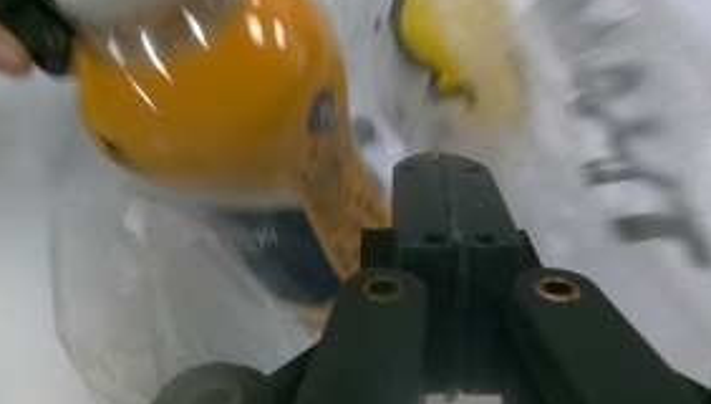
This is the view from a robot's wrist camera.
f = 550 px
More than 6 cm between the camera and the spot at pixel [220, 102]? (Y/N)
Y

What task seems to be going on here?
The gripper seems to be moving near some items in or on clear plastic, perhaps to pick one up, though the exact task isn't clear.

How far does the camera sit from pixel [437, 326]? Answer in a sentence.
Seen from the camera, pixel [437, 326] lies at a depth of 8.1 cm.

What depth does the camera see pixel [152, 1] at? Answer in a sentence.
From the viewpoint of this photo, pixel [152, 1] is 9.6 cm away.

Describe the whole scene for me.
A black two-fingered gripper reaches in from the bottom of a blurry view. Ahead of it are a shiny orange rounded object, a brownish piece beside it, something dark blue below and a yellow item further back. Clear, crinkled plastic and a pale surface surround them, with dark marks on the right and what looks like a fingertip at the left edge.

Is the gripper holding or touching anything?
Its fingers look closed with nothing visible between them, and it's hard to tell whether they are touching anything.

